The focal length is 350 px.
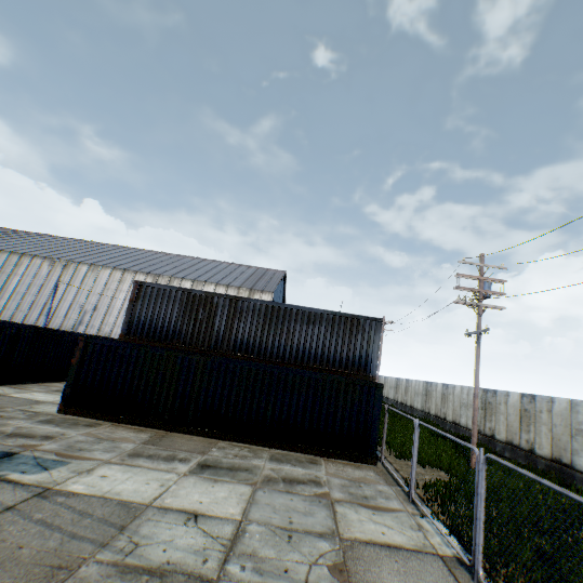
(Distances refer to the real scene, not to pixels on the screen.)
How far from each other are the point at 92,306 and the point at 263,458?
125ft

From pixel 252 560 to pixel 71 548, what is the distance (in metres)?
2.73

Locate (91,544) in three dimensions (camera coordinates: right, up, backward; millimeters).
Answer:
(-3102, -3952, -5560)

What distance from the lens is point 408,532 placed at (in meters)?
7.52

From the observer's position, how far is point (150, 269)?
4547cm

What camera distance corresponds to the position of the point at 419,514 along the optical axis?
8.67m

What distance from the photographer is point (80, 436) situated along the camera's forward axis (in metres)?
11.2

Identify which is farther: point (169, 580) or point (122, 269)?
point (122, 269)

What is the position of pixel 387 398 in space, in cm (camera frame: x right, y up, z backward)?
(1331, -1477, -4692)

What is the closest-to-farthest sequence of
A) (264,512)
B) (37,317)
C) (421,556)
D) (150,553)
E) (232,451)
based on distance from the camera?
(150,553) → (421,556) → (264,512) → (232,451) → (37,317)

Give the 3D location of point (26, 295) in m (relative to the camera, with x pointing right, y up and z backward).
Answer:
(-31.28, -0.57, -42.67)

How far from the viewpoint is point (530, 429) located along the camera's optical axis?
17.3m

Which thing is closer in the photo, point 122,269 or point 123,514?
point 123,514

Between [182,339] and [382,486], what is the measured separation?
10.7m

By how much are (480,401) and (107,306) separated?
1571 inches

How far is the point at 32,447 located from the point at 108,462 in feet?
7.13

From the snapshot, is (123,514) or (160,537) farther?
(123,514)

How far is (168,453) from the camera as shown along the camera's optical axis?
35.1ft

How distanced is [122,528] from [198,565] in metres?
1.68

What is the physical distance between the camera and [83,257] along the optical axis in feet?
154

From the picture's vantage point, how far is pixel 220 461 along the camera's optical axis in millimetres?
10678

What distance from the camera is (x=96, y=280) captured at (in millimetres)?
43537

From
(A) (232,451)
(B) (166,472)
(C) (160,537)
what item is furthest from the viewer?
(A) (232,451)
